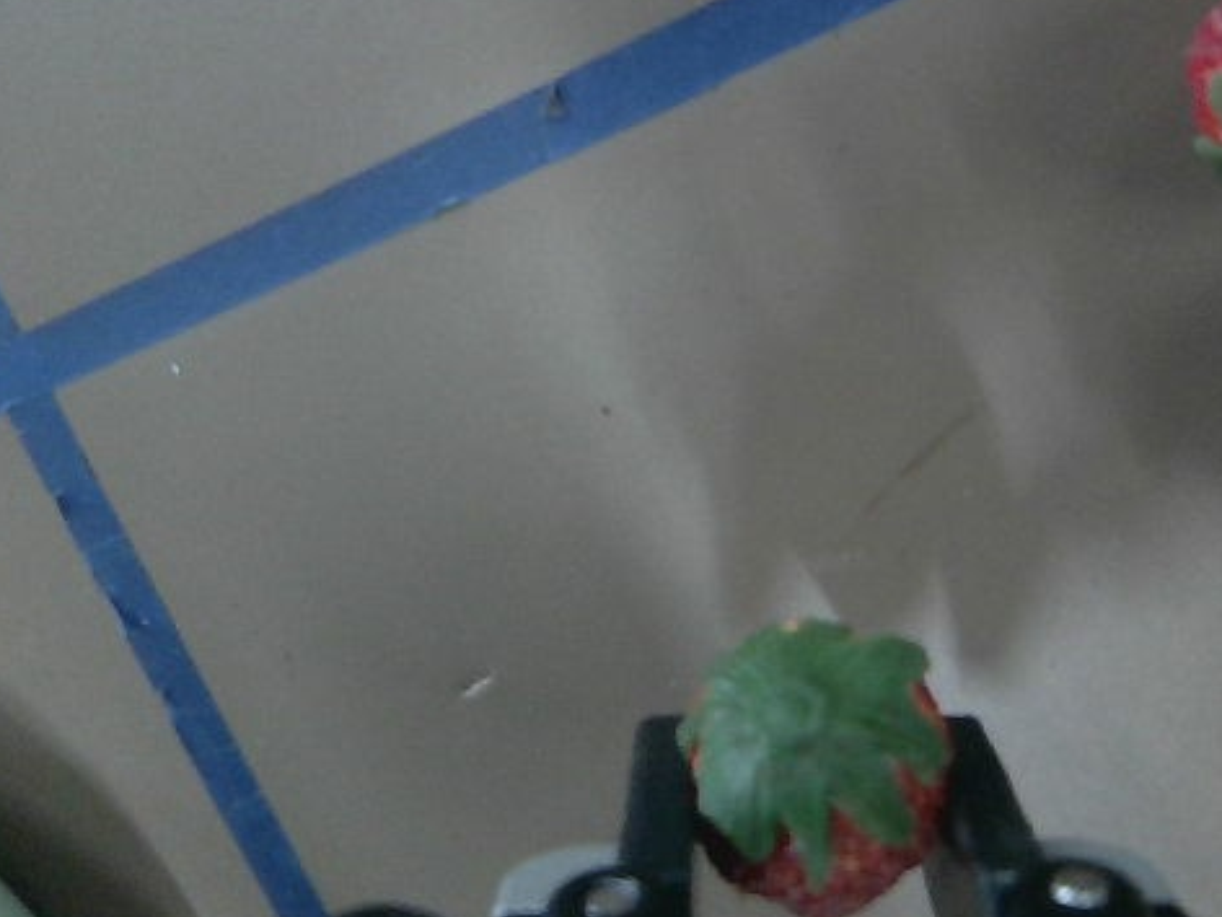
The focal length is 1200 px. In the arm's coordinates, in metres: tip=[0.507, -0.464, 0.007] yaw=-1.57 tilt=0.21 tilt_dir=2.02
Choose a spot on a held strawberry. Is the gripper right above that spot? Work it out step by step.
Held strawberry: at (811, 770)
Where the gripper would land: (809, 792)
Error right in the image ≈ 0.004 m
Error up in the image ≈ 0.020 m
Image right, in the arm's axes = (cos(yaw), sin(yaw)) = (cos(-1.57), sin(-1.57)) = (0.001, -1.000)
Image up, in the arm's axes = (-sin(yaw), cos(yaw)) = (1.000, 0.001)
Move = error right * image right + error up * image up = 0.004 * (0.001, -1.000) + 0.020 * (1.000, 0.001) = (0.020, -0.004) m
New position = tip + move = (0.507, -0.464) + (0.020, -0.004) = (0.527, -0.468) m
Distance to move = sqrt(0.020^2 + (-0.004)^2) = 0.02040 m
Lined up (within 0.02 m)? 0.02040 >= 0.02, so no
